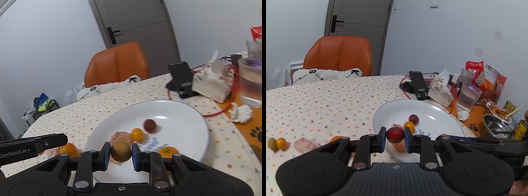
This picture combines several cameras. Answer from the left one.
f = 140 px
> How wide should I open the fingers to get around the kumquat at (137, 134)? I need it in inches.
I'd say 0.9 in.
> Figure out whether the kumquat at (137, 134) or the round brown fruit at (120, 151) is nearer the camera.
The round brown fruit, I think.
